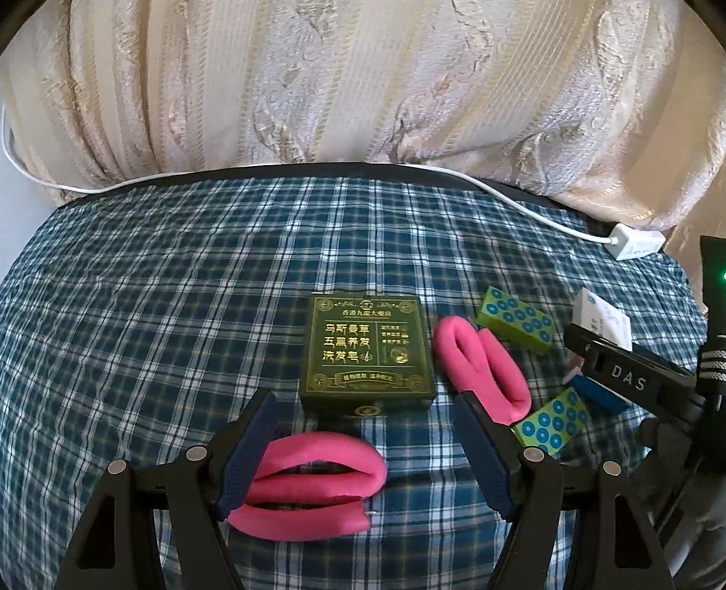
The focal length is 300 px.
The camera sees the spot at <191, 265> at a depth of 22.5 centimetres.
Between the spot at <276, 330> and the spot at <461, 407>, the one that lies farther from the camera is the spot at <276, 330>.
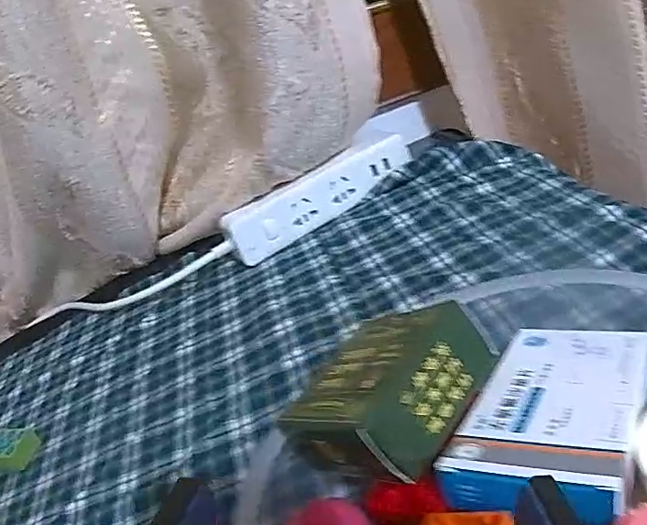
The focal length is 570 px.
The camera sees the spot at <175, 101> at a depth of 51.4 centimetres.
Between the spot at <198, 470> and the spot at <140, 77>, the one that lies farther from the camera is the spot at <140, 77>.
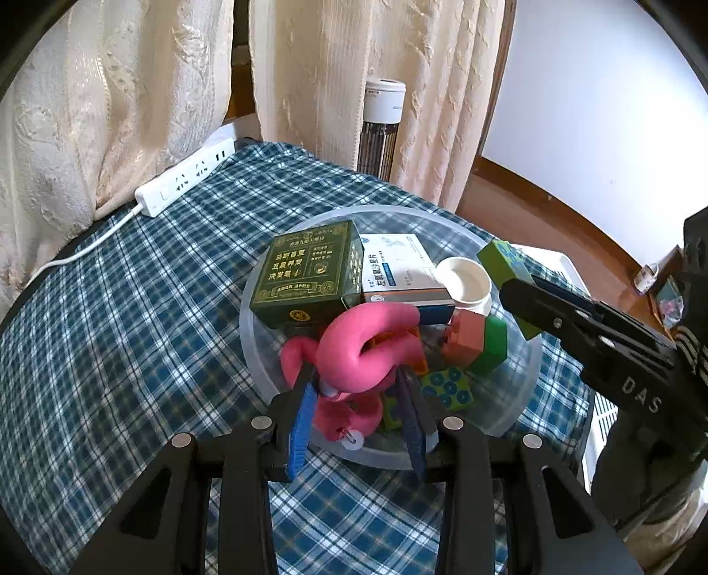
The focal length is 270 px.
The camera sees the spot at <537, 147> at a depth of 164.9 centimetres.
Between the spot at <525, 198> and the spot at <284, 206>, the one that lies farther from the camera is the spot at <525, 198>.
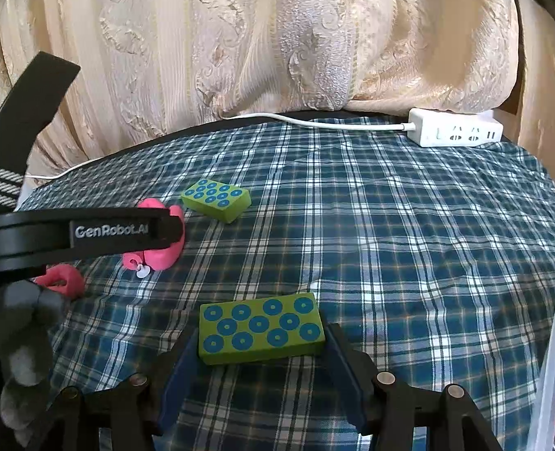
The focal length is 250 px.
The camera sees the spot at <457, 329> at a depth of 10.6 centimetres.
